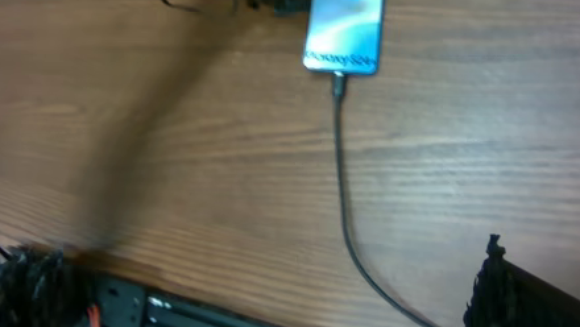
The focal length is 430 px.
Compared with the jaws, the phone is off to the right.
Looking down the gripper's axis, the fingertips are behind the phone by 39.3 centimetres.
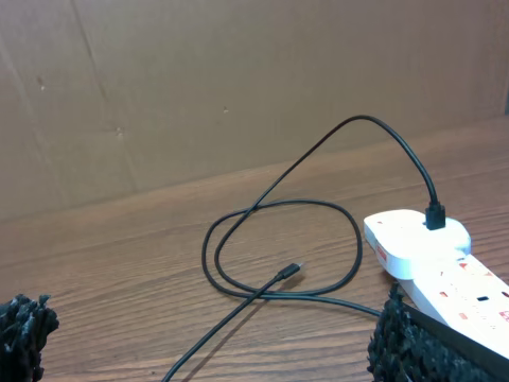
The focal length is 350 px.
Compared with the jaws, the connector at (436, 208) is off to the right.
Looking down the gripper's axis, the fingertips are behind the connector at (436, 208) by 17.9 centimetres.
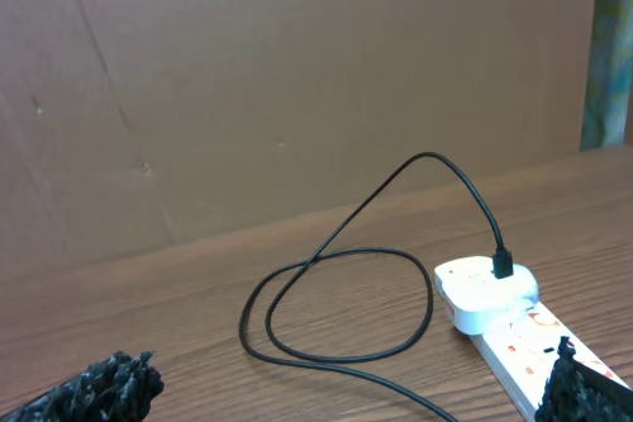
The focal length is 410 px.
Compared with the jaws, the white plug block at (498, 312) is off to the right.
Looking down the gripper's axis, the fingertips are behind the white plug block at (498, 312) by 18.2 centimetres.
